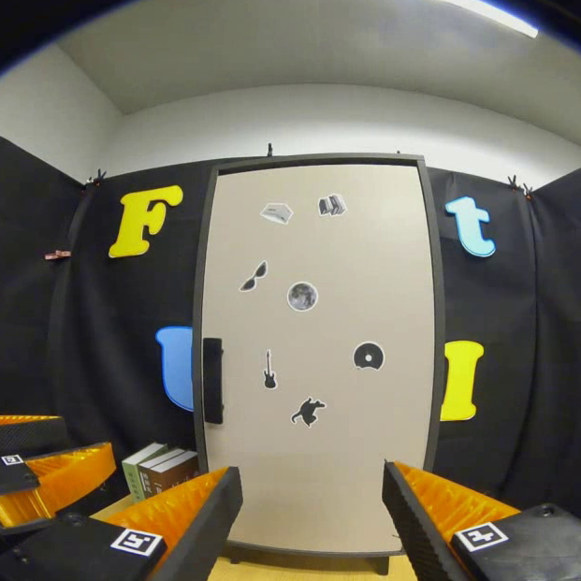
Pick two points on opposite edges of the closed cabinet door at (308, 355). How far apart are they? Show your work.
Real size ≈ 35.5 cm
Edges: (200, 355), (442, 355)
Size in the image = 442 - 200 = 242 px
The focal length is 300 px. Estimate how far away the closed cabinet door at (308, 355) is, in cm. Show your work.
Depth = focal length * real size / size in the image = 300 * 35.5 / 242 = 44.0 cm
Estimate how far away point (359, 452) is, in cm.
41.6
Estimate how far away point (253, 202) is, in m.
0.47
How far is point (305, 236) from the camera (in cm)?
44.7
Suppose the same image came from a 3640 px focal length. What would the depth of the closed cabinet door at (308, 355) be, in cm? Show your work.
Depth = focal length * real size / size in the image = 3640 * 35.5 / 242 = 534.0 cm
